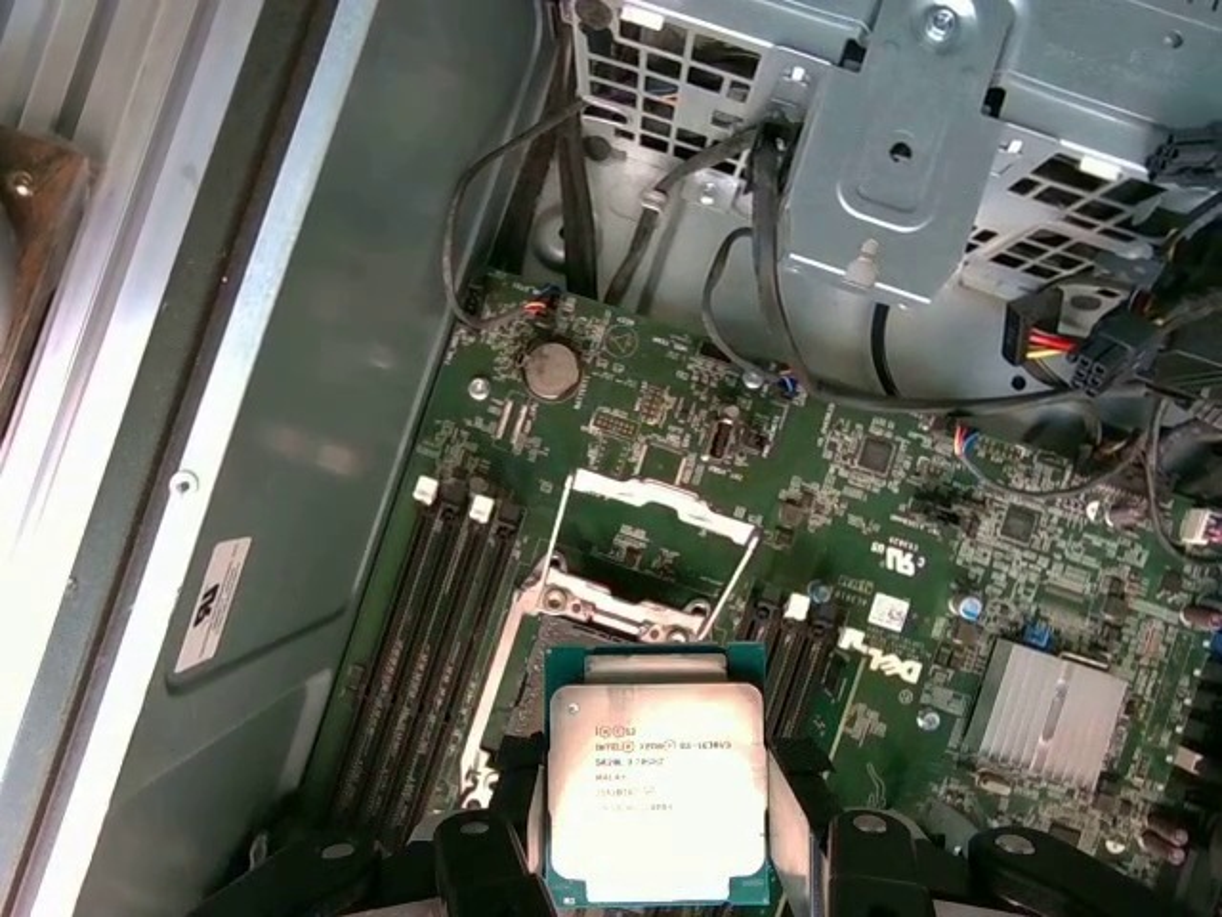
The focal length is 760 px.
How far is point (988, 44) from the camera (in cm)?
19.6
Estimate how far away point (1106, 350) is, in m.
0.19
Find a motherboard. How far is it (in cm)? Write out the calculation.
Location: (990, 658)
Edges: (384, 538), (1177, 790)
Span in pixels = √((1177 - 384)² + (790 - 538)²) = 832 px
Physical span ≈ 30.7 cm
Depth = focal length · physical span / span in pixels = 760 · 30.7 / 832 = 28.0 cm
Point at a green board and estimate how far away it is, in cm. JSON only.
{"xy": [833, 482], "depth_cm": 27.8}
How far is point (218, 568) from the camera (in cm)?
16.5
